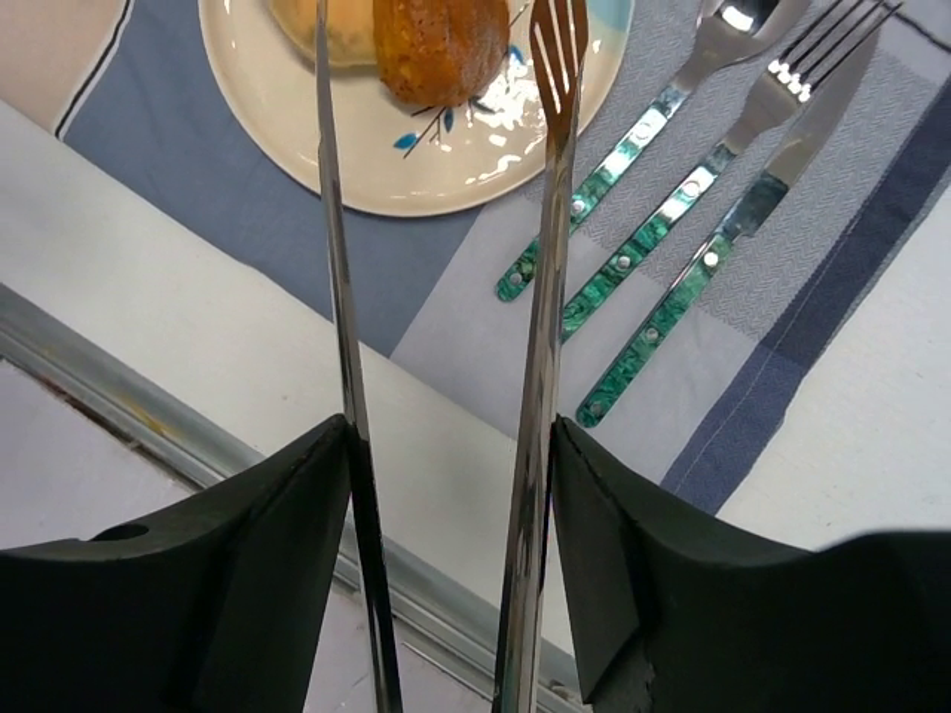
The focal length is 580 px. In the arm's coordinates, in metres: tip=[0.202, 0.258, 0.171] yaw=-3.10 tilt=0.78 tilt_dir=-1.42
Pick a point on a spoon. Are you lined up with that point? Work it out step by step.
Spoon: at (595, 195)
Spot straight below the gripper: (495, 363)
Offset right in the image: about 0.048 m
Offset up in the image: about 0.084 m
Image right, in the arm's axes = (cos(yaw), sin(yaw)) = (cos(-3.10), sin(-3.10)) = (-0.999, -0.042)
Image up, in the arm's axes = (-sin(yaw), cos(yaw)) = (0.042, -0.999)
Move = offset right * image right + offset up * image up = 0.048 * (-0.999, -0.042) + 0.084 * (0.042, -0.999) = (-0.044, -0.086) m
Goal = tip + move = (0.202, 0.258) + (-0.044, -0.086) = (0.158, 0.172) m
Distance to move = sqrt((-0.044)^2 + (-0.086)^2) = 0.097 m
Lined up (within 0.02 m)? 0.097 >= 0.02, so no
